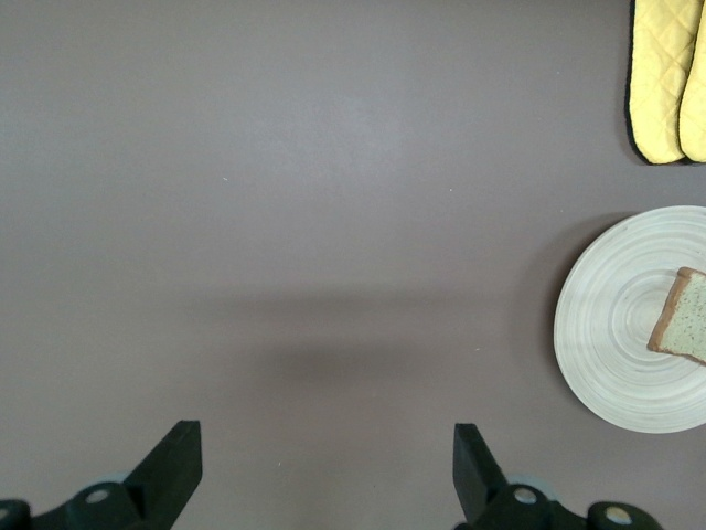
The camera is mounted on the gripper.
Question: Depth to the surface at (399,459), please.
Answer: 587 mm

Question: Depth to the surface at (416,331), please.
Answer: 561 mm

Question: Depth to the surface at (323,393), please.
Answer: 569 mm

Question: Depth to the surface at (567,435), please.
Answer: 590 mm

Question: Depth to the surface at (307,168), please.
Answer: 527 mm

